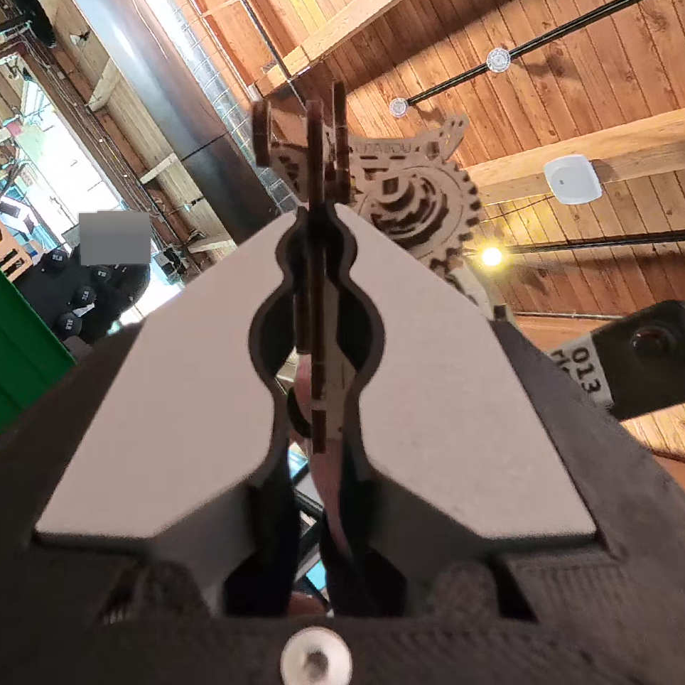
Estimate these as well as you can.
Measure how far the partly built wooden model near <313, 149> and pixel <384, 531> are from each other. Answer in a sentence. I get 87 millimetres.
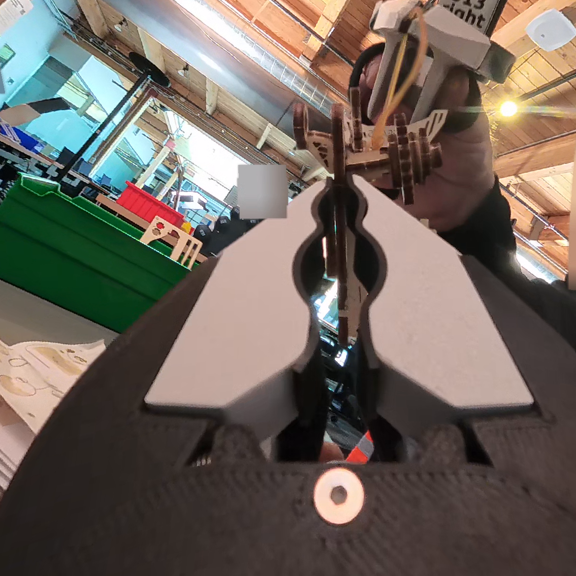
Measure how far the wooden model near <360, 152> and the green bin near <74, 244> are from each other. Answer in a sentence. I get 410 millimetres.
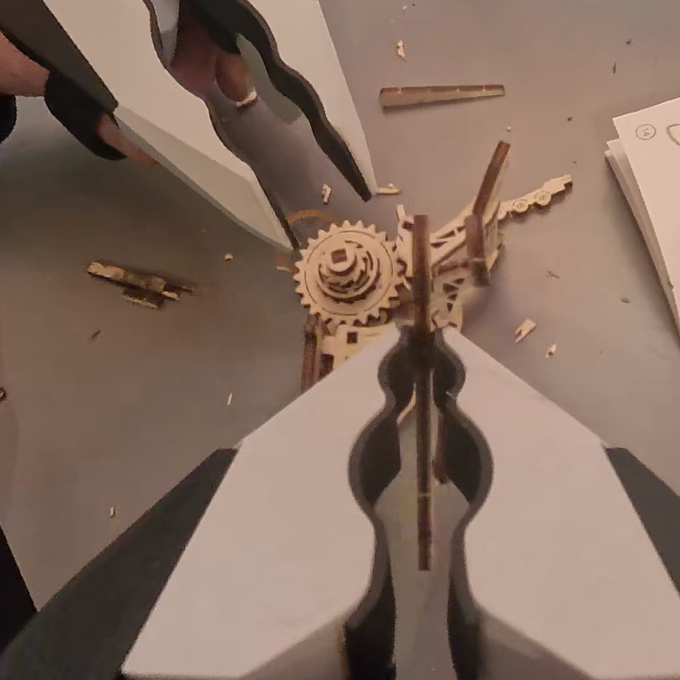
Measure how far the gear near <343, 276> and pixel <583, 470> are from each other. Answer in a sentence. I get 112 millimetres.
